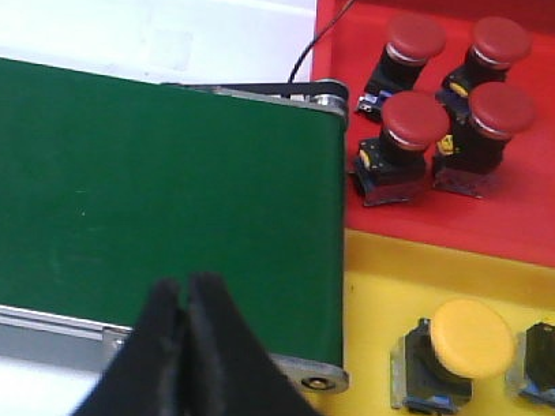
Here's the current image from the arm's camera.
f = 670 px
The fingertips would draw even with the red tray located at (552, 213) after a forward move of 30.0 cm.
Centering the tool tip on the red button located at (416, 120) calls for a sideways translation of 12.8 cm to the right.
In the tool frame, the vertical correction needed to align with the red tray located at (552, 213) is 12.3 cm down.
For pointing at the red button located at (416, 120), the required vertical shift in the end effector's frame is down.
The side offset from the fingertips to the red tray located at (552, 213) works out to 23.6 cm to the right.
